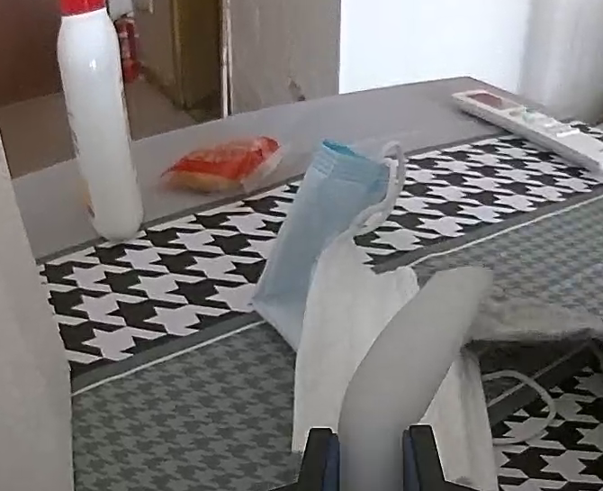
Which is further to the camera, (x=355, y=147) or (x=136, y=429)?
(x=355, y=147)

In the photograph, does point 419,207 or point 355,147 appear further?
point 355,147

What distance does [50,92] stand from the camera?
3.427 m

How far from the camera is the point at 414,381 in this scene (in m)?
0.128

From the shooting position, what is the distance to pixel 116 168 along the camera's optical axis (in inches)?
13.00

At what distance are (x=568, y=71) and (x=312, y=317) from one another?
202.7 cm

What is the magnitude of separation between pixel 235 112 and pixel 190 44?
0.751m

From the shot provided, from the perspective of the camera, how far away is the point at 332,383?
0.215 m

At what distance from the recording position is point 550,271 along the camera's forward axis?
0.311 m

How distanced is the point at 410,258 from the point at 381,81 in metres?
1.280

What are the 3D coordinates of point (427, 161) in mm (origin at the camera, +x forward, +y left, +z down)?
(441, -102, -69)

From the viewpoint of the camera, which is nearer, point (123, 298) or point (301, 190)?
point (301, 190)

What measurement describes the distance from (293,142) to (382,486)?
39.2cm

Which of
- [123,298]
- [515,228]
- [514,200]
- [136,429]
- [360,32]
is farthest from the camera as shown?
[360,32]

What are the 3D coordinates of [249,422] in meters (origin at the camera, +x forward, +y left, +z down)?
(0.227, 0.023, 0.074)

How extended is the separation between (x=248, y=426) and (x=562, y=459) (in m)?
0.134

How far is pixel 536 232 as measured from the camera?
0.348m

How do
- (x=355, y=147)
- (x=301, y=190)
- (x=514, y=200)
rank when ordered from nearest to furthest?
(x=301, y=190) → (x=514, y=200) → (x=355, y=147)

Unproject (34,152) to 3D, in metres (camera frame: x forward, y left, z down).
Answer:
(2.538, 1.346, -0.485)

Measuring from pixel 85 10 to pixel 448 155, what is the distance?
0.308 metres

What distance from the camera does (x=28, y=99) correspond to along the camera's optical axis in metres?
3.357

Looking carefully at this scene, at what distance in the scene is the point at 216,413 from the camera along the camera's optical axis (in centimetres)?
23.1

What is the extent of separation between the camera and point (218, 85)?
275.1 cm
